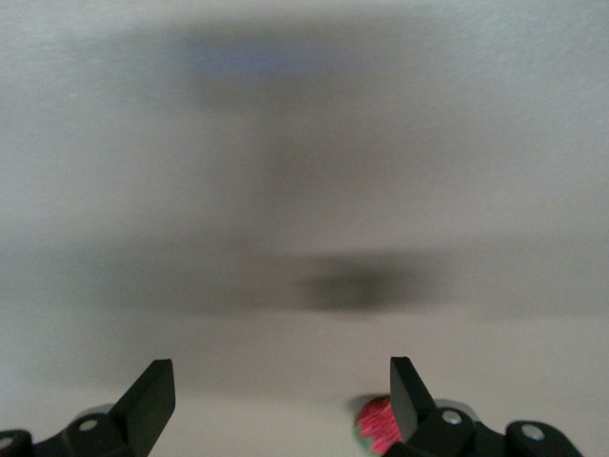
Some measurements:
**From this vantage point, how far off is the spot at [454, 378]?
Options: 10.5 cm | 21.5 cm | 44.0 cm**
21.5 cm

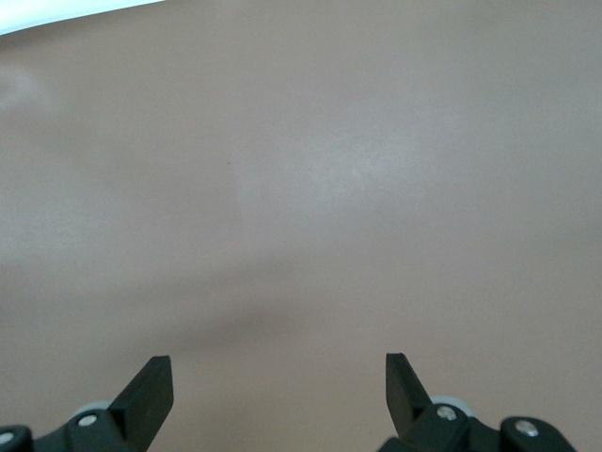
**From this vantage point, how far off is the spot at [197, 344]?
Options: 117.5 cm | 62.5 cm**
62.5 cm

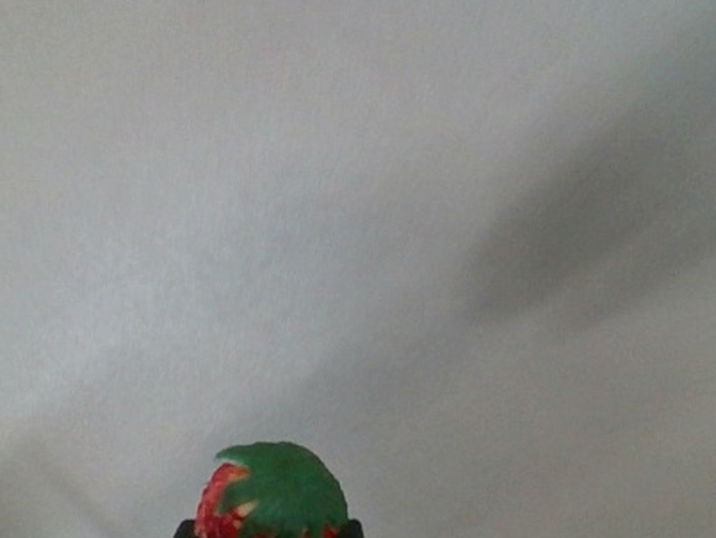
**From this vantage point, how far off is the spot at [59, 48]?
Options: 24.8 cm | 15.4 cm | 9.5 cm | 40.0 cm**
24.8 cm

